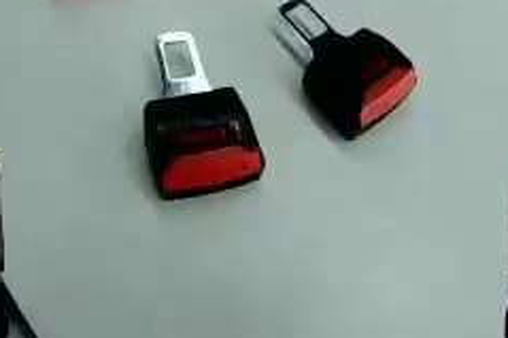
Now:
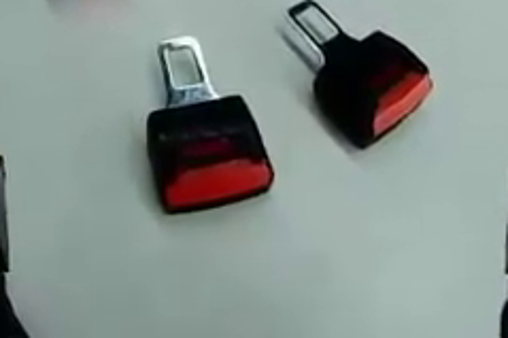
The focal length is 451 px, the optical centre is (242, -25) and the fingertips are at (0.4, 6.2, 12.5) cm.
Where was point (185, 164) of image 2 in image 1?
[180, 151]
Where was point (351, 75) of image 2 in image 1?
[339, 70]
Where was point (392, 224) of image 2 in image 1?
[380, 213]
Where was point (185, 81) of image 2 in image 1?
[181, 74]
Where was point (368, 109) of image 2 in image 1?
[355, 102]
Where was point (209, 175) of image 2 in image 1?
[203, 161]
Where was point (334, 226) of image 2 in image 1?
[324, 214]
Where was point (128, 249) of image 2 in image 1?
[125, 236]
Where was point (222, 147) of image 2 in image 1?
[215, 135]
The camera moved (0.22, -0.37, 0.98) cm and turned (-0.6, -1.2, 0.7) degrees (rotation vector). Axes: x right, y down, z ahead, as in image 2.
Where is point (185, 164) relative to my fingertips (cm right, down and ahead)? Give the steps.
Same point in image 1: (180, 151)
Lens distortion: too large to triangulate
Depth ≈ 17.8 cm
Right of the camera ≈ -2.4 cm
Down from the camera ≈ 8.0 cm
Offset = (right, down, depth) − fingertips = (-2.4, 8.0, 17.8) − (0.4, 6.2, 12.5) = (-2.8, 1.8, 5.3) cm
Would closing now pinch that exact spot? no
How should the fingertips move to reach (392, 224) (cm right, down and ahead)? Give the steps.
Same point in image 1: (380, 213)
Lens distortion: too large to triangulate
Depth ≈ 18.3 cm
Right of the camera ≈ 7.1 cm
Down from the camera ≈ 11.9 cm
Offset = (right, down, depth) − fingertips = (7.1, 11.9, 18.3) − (0.4, 6.2, 12.5) = (6.7, 5.7, 5.8) cm
Would closing now pinch that exact spot? no
